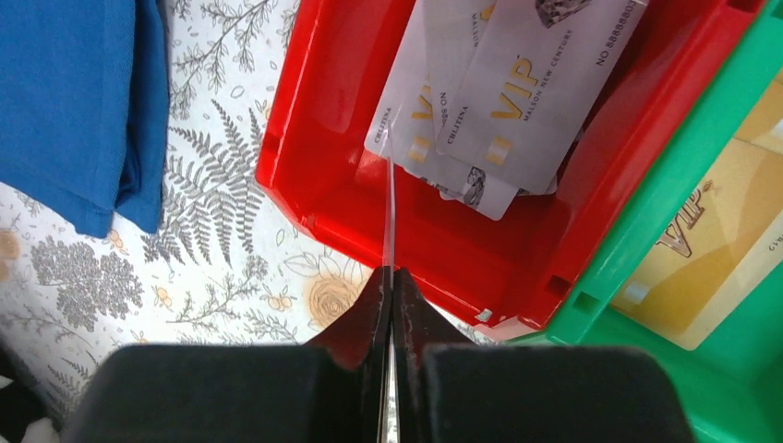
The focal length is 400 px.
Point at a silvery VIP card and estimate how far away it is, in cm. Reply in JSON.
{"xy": [553, 41], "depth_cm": 16.0}
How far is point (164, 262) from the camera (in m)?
0.298
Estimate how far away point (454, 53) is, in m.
0.172
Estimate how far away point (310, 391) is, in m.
0.031
